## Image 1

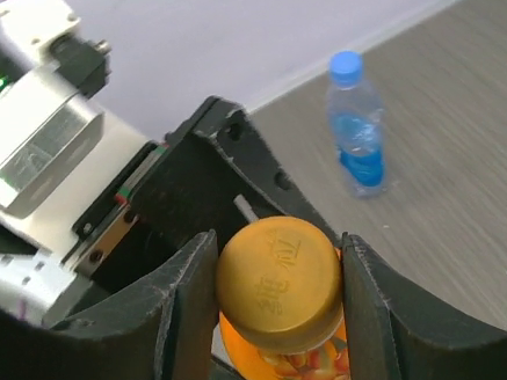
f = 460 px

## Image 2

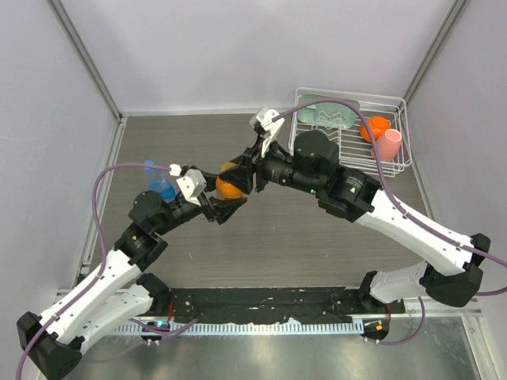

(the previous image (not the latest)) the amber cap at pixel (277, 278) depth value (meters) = 0.137
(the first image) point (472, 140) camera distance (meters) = 0.595
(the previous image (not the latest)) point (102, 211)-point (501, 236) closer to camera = point (102, 211)
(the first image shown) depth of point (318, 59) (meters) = 0.809
